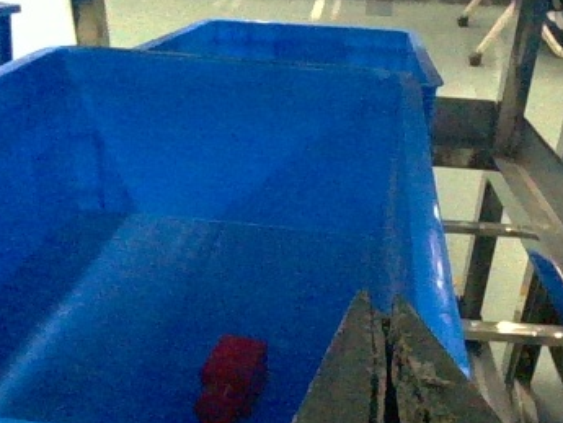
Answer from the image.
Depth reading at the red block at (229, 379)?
16.0 inches.
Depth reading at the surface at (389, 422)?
3.5 inches.
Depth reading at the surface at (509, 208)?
34.1 inches.
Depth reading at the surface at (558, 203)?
30.3 inches.
